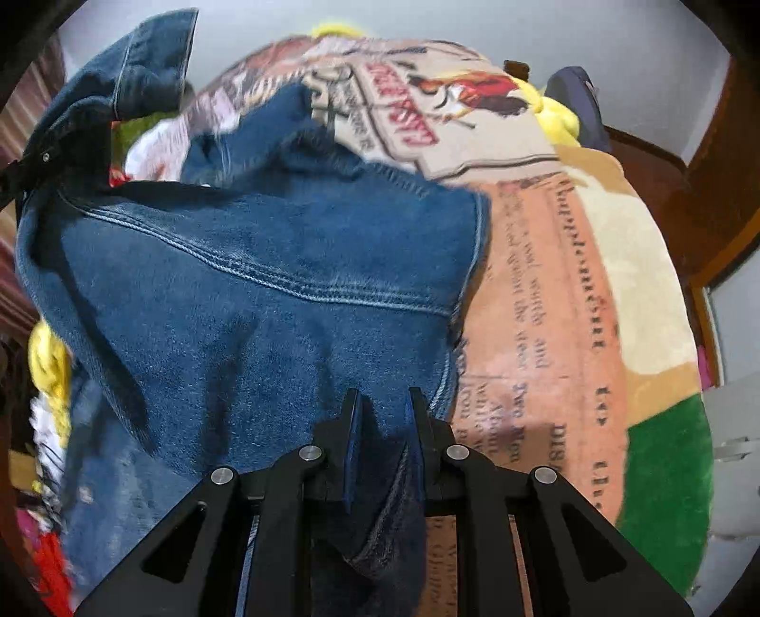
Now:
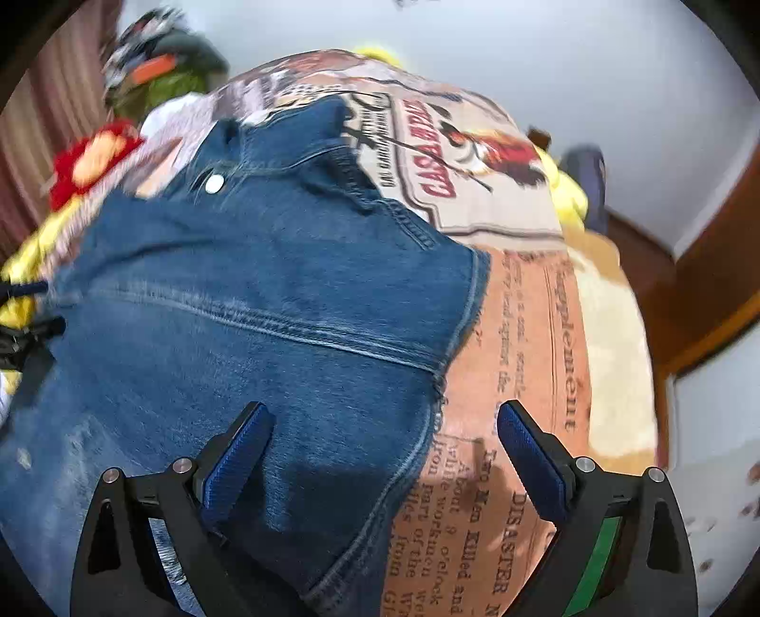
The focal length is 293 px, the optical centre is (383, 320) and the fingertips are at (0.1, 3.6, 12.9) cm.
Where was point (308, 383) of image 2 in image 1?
[325, 342]
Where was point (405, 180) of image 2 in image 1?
[385, 139]
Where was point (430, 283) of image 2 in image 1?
[430, 231]
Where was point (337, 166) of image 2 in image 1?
[313, 146]
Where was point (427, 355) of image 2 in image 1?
[440, 298]
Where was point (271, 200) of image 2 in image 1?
[260, 193]
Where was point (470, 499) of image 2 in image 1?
[507, 437]
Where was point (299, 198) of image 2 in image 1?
[287, 182]
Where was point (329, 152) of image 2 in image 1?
[302, 136]
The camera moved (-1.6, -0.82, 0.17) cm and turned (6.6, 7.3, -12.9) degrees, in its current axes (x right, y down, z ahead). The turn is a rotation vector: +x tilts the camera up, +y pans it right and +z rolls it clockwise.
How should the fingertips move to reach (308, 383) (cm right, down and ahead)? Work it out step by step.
Same point in image 1: (325, 342)
Lens distortion: small
With the camera's turn undone = (325, 342) rotated by (-6.6, -7.3, 12.9) degrees = (277, 359)
Disparity in x = 277 − 308 = -31 px
Pixels from centre = 277 − 383 = -106 px
Depth = (focal length × move right − pixels from centre × move ahead) / disparity = (293 × (-1.6) − (-106) × 0.17) / (-31) = (-468.8 − (-18.02)) / (-31) = -450.78 / (-31) = 14.5 cm
Right of the camera ≈ -3.9 cm
Down from the camera ≈ 3.3 cm
From the fingertips = (right, down, depth) − fingertips = (-3.9, 3.3, 14.5) − (0.1, 3.6, 12.9) = (-4.0, -0.3, 1.6) cm
Would closing now pinch that exact spot? no
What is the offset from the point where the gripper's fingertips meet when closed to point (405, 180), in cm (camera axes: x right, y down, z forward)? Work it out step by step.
Same point in image 1: (385, 139)
Lens distortion: too large to triangulate
Estimated depth ≈ 26.3 cm
Right of the camera ≈ 2.2 cm
Down from the camera ≈ -13.7 cm
From the fingertips = (right, down, depth) − fingertips = (2.2, -13.7, 26.3) − (0.1, 3.6, 12.9) = (2.1, -17.3, 13.4) cm
Would closing now pinch that exact spot? no
